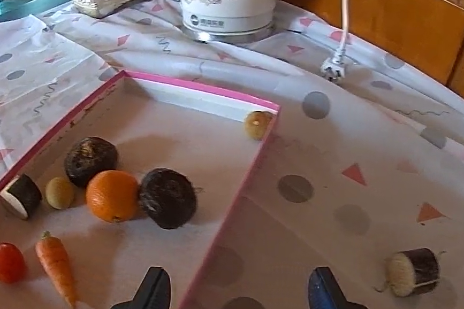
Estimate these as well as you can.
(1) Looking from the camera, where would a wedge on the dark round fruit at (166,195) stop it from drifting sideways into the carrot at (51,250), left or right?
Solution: Left.
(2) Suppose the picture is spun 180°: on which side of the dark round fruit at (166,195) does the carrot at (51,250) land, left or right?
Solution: Right.
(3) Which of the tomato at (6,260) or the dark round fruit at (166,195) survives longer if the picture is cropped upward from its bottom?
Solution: The dark round fruit.
